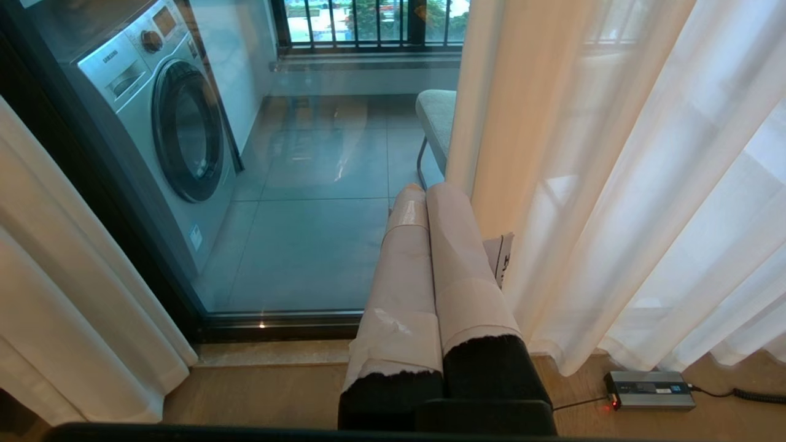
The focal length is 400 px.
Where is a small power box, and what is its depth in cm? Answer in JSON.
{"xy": [642, 390], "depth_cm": 118.1}
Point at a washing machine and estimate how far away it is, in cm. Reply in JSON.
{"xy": [135, 71], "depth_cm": 70.4}
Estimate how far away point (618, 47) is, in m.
0.514
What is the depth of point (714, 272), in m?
0.881
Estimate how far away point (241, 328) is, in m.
1.281
